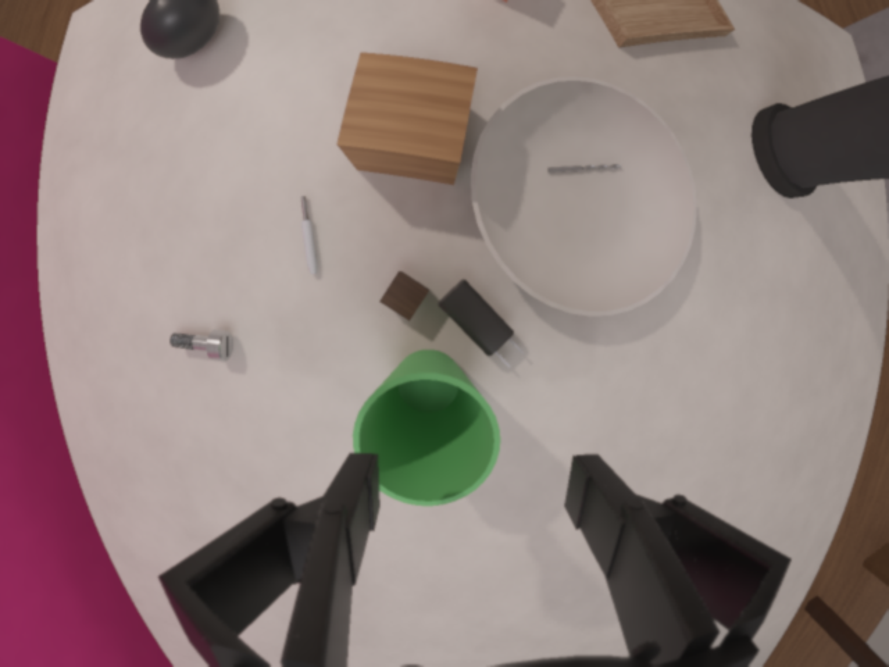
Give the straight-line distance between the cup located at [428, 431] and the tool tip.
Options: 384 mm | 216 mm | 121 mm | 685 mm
121 mm
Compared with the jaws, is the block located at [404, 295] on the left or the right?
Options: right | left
left
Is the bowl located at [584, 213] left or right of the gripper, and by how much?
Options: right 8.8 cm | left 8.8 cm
right 8.8 cm
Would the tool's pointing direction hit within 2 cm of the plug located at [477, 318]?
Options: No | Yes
No
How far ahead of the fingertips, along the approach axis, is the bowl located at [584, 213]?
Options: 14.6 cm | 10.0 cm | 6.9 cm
14.6 cm
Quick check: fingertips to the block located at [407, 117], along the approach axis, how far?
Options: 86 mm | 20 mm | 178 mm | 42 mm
86 mm
